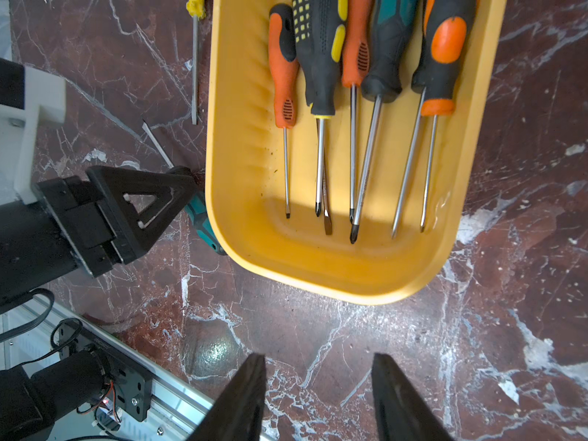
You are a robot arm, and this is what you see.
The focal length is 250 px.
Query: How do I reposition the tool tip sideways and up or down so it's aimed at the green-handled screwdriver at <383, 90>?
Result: Right: 43 mm, then up: 87 mm.
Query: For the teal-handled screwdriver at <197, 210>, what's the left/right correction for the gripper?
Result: Left: 126 mm.
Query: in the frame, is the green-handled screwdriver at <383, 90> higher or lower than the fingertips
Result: Higher.
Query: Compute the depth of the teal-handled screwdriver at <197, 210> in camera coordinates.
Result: Approximately 257 mm.
